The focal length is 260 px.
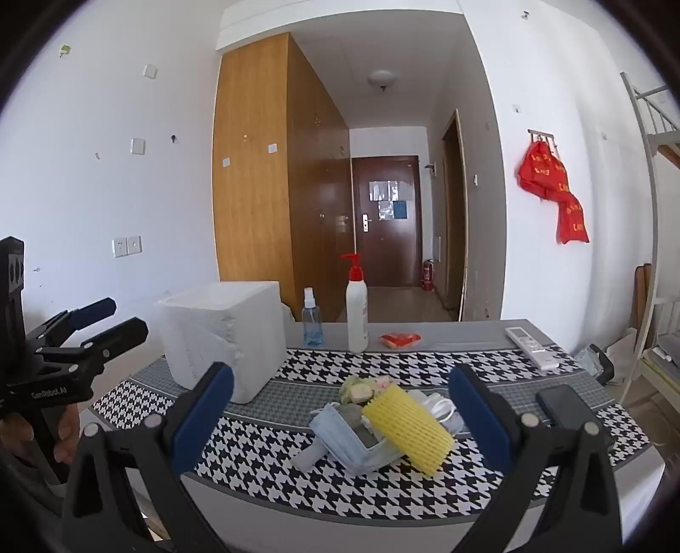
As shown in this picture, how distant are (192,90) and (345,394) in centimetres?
192.4

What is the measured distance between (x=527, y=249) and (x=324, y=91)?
234.7cm

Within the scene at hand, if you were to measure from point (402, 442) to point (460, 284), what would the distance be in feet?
9.11

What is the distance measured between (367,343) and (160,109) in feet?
5.28

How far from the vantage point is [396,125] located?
3.34 metres

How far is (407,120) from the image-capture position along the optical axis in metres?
3.09

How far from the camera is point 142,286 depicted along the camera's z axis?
3.409 feet

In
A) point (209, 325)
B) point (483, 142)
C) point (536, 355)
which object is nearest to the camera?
point (209, 325)

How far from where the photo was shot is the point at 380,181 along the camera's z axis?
143.36 inches

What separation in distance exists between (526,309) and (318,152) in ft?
6.46

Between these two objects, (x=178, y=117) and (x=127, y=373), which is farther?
(x=178, y=117)

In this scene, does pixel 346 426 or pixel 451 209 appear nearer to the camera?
pixel 346 426

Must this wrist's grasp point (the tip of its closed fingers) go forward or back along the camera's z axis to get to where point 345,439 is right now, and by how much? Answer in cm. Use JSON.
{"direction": "forward", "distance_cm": 11.8}

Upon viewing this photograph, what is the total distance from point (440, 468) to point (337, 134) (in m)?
3.27

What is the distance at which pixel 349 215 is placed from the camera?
3527 mm

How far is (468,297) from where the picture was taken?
1.96 meters

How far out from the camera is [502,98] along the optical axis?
3.161 ft

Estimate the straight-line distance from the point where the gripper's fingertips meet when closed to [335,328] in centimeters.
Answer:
52.1

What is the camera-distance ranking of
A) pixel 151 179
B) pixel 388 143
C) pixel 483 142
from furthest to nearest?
pixel 388 143
pixel 483 142
pixel 151 179

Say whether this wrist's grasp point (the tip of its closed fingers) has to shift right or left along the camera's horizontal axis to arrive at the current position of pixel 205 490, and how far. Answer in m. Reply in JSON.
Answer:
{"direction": "left", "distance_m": 0.149}

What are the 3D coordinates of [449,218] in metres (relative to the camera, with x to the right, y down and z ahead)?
(1.184, -0.762, 2.567)

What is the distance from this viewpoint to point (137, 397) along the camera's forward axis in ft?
1.10

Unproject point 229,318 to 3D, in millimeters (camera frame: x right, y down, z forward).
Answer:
(-149, 39, 327)

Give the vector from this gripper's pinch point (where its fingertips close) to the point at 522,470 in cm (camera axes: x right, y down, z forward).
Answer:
(4.8, 1.2, -8.5)

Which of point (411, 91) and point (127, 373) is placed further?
point (411, 91)

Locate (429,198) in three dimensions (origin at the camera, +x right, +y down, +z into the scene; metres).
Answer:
(1.323, -1.354, 3.557)

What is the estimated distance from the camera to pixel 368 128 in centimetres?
346.3
